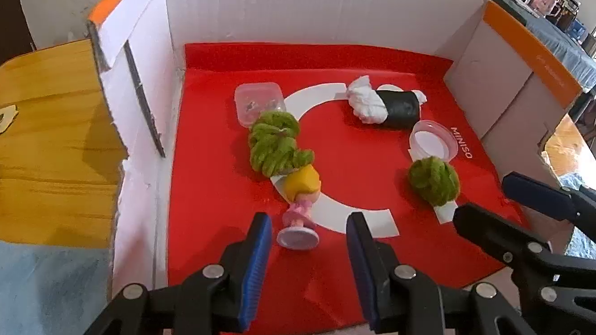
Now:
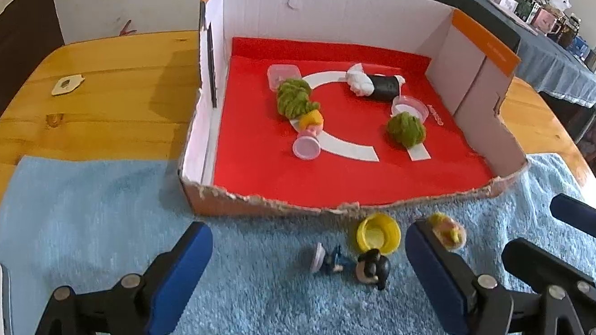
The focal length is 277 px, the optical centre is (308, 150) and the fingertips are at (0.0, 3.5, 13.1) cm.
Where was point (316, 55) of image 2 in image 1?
[303, 61]
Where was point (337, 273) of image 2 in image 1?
out of view
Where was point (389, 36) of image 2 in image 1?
[403, 34]
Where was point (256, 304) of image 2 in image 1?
out of view
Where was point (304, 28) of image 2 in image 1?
[285, 24]
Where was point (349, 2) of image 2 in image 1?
out of view
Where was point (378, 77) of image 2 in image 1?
[390, 93]
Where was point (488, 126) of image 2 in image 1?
[530, 165]
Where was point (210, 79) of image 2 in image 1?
[147, 123]
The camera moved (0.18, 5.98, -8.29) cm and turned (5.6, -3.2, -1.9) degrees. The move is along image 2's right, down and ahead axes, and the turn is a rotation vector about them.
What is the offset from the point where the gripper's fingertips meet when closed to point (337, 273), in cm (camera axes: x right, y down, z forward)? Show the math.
In image 1: out of view, so can't triangulate
Depth by eye ≈ 16.9 cm
Right of the camera ≈ 1.9 cm
Down from the camera ≈ 8.1 cm
From the fingertips = (right, down, depth) − fingertips = (1.9, 8.1, 16.9) − (0.0, 3.5, 13.1) = (1.9, 4.6, 3.8) cm
Between the fingers? no
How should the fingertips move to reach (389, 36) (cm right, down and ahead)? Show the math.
In image 1: (403, 34)
Lens distortion: large, but it mostly cancels out here
Corrected for the turn = (403, 34) rotated by (-5.6, 3.2, 1.9) degrees = (420, 66)
Parallax in x = 420 − 389 = 31 px
Pixels from centre = 420 − 308 = 112 px
Depth = (focal length × move right − pixels from centre × move ahead) / parallax = (277 × 0.18 − 112 × (-8.29)) / 31 = (49.86 − (-928.48)) / 31 = 978.34 / 31 = 31.6 cm
Right of the camera ≈ 10.1 cm
Down from the camera ≈ -14.2 cm
From the fingertips = (right, down, depth) − fingertips = (10.1, -14.2, 31.6) − (0.0, 3.5, 13.1) = (10.1, -17.7, 18.5) cm
Between the fingers? no
